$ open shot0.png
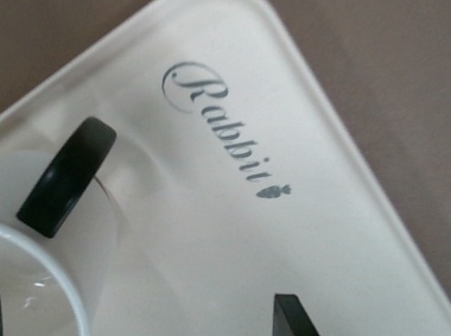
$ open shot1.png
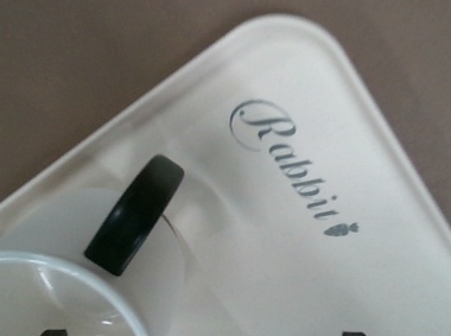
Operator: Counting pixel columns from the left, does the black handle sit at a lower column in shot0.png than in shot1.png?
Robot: yes
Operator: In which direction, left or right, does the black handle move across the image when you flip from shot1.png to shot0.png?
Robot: left
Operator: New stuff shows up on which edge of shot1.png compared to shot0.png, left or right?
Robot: left
